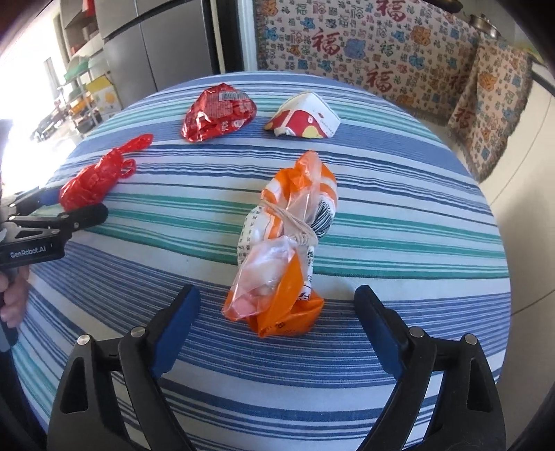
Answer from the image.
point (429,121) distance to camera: 67.6 centimeters
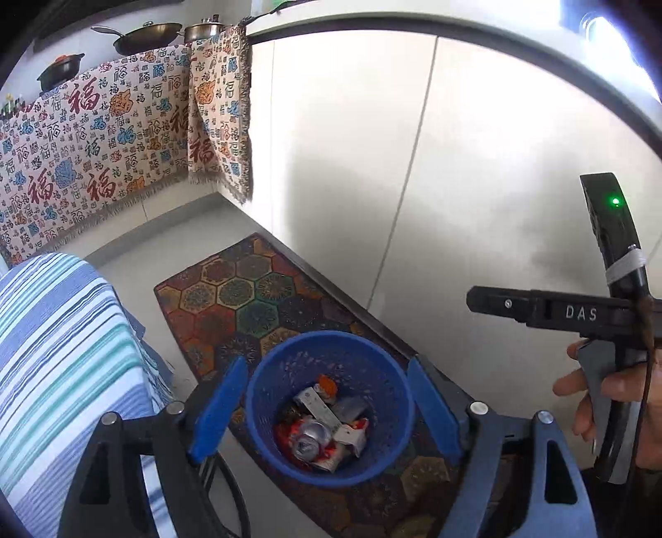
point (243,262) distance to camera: 83.2 centimeters
